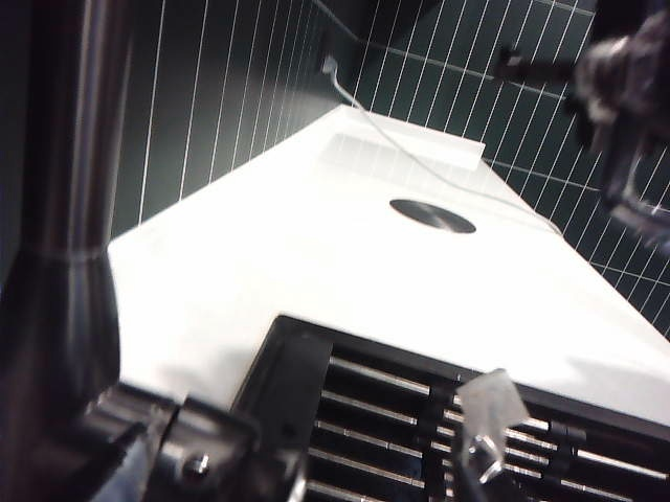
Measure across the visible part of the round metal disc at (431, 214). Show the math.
True size ≈ 16.4 cm
Edges: (390, 201), (474, 229)
Apparent size = sqrt((474 - 390)^2 + (229 - 201)^2) = 89 px
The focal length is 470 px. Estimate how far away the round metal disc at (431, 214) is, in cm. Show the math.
Distance = focal length * true size / apparent size = 470 * 16.4 / 89 = 86.6 cm
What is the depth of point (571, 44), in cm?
170.9
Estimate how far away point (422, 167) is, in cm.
135.9
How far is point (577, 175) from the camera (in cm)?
185.1
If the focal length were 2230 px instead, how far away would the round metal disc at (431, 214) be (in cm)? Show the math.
Distance = focal length * true size / apparent size = 2230 * 16.4 / 89 = 410.9 cm
